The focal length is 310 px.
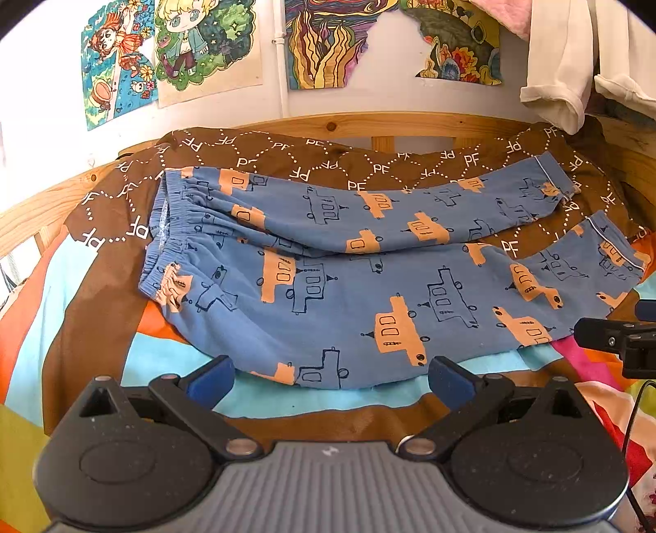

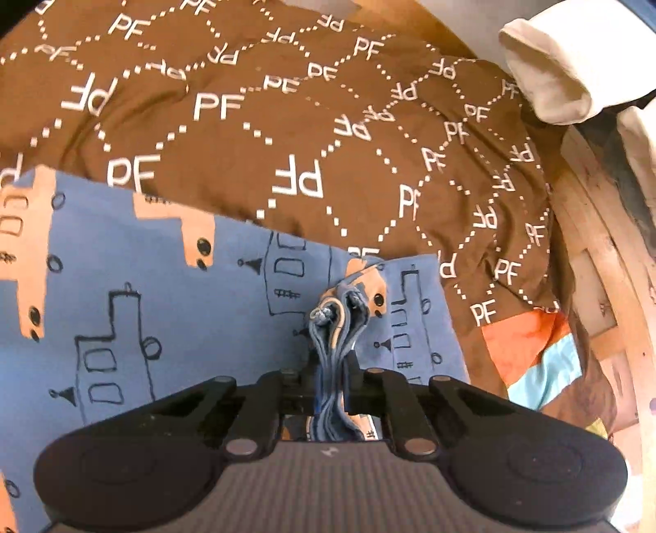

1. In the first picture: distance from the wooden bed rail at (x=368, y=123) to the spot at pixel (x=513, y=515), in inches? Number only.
25.8
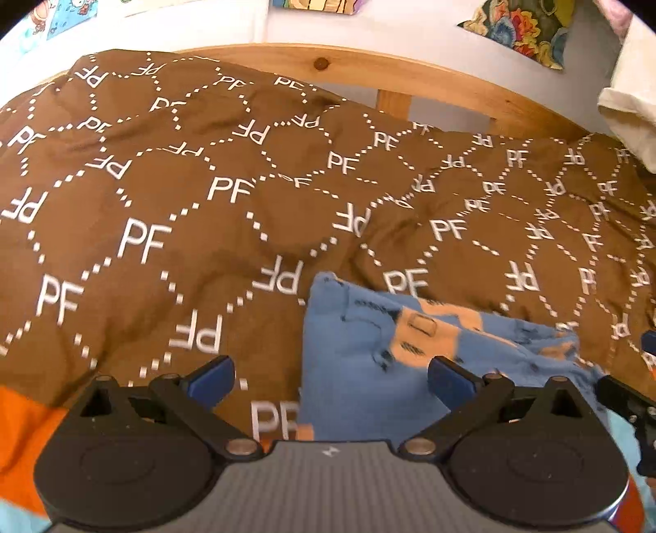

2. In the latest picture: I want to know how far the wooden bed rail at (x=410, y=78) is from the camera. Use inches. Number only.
13.5
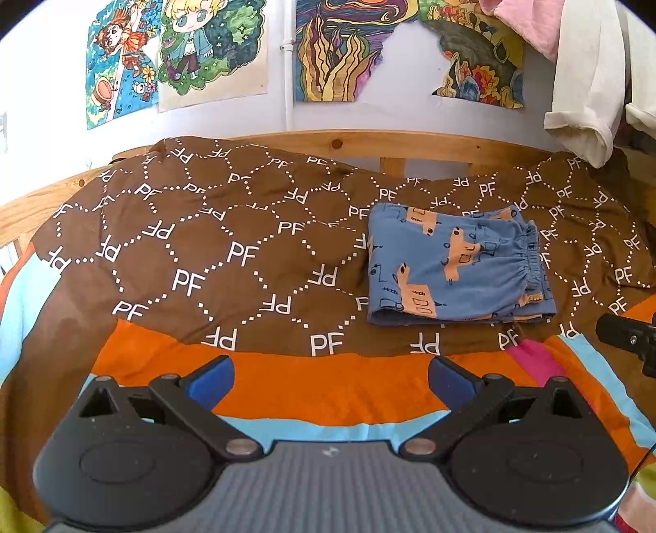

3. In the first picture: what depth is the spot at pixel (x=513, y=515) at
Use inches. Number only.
1.3
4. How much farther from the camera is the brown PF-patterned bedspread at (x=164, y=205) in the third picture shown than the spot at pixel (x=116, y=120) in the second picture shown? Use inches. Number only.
2.1
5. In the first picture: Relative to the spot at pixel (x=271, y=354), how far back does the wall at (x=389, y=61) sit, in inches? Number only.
11.7
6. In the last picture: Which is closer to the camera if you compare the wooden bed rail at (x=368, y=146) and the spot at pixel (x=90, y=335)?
spot at pixel (x=90, y=335)
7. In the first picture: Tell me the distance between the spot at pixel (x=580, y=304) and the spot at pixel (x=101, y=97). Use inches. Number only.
41.5
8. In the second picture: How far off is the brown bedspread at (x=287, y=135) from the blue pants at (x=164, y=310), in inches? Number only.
5.1
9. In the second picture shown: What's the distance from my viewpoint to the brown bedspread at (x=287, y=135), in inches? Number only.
7.1
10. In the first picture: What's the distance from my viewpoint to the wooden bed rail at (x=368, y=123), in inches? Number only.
22.3
